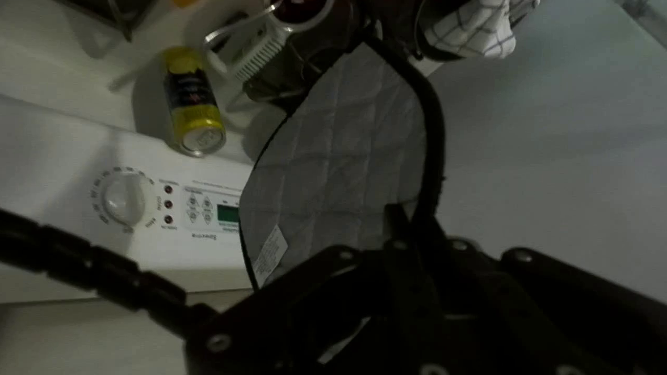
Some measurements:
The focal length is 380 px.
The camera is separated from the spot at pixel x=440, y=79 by 30.0in.
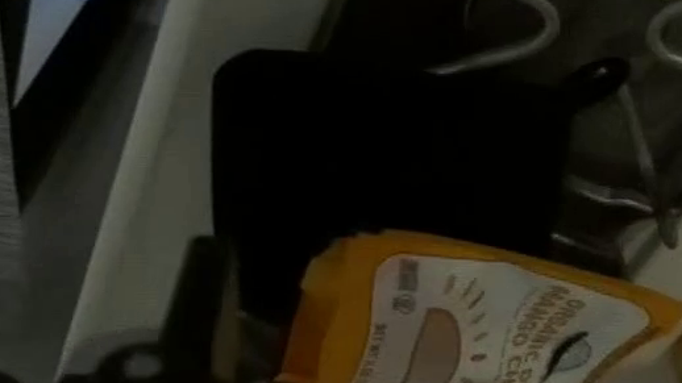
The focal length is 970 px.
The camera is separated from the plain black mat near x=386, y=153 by 17.9in.
